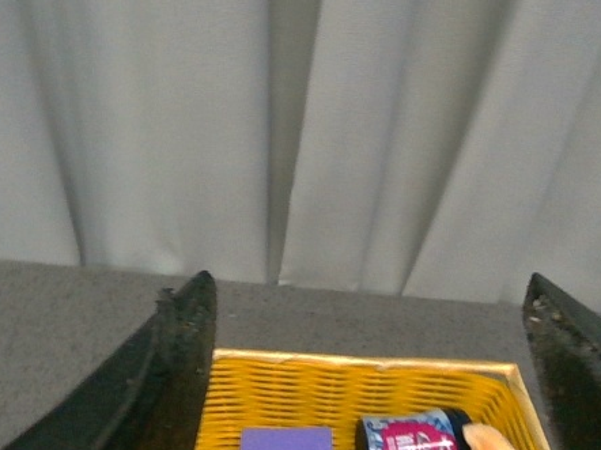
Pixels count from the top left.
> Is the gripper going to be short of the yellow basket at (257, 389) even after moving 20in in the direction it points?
no
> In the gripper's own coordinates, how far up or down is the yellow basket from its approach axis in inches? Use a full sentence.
The TCP, moving up or down in the tool frame to center on the yellow basket, needs to go 10.3in down.
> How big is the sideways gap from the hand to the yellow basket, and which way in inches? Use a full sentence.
Lining my fingers up with the yellow basket takes a sideways move of 2.0in to the left.
